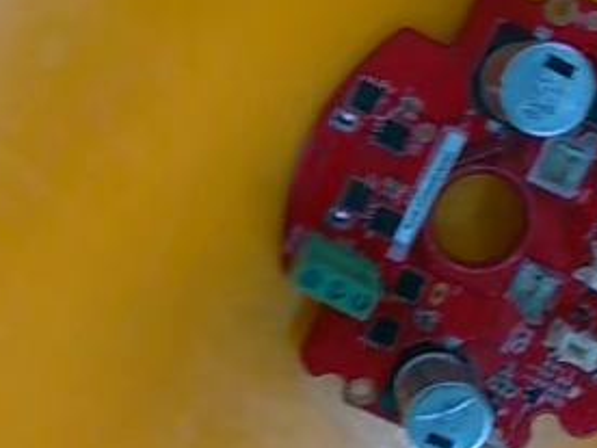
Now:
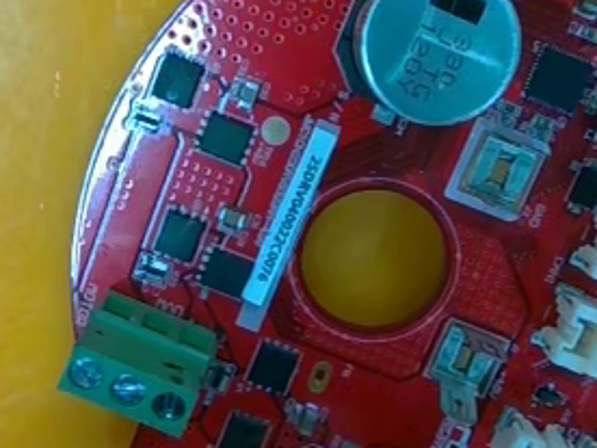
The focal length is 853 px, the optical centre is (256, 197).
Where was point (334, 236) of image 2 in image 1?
[452, 203]
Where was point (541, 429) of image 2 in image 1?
[578, 332]
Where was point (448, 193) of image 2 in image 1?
[529, 178]
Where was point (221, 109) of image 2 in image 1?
[391, 117]
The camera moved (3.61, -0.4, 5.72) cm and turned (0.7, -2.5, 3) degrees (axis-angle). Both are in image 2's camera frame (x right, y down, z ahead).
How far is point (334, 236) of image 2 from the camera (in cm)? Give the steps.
Same point in image 1: (452, 203)
Lens distortion: small
Without the rotation = (452, 203) rotated by (-0.7, 2.5, -3) degrees = (492, 202)
Parallax in x = 492 − 334 = 158 px
Pixels from centre = 492 − 256 = 236 px
Depth = (focal length × move right − pixels from centre × move ahead) / parallax = (853 × 3.61 − 236 × 5.72) / 158 = (3079.33 − 1349.92) / 158 = 1729.41 / 158 = 10.9 cm
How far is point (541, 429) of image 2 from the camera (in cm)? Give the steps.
Same point in image 1: (578, 332)
Lens distortion: small
Without the rotation = (578, 332) rotated by (-0.7, 2.5, -3) degrees = (629, 327)
Parallax in y = 327 − 429 = -102 px
Pixels from centre = 327 − 197 = 130 px
Depth = (focal length × move down − pixels from centre × move ahead) / parallax = (853 × (-0.4) − 130 × 5.72) / (-102) = (-341.2 − 743.6) / (-102) = -1084.8 / (-102) = 10.6 cm
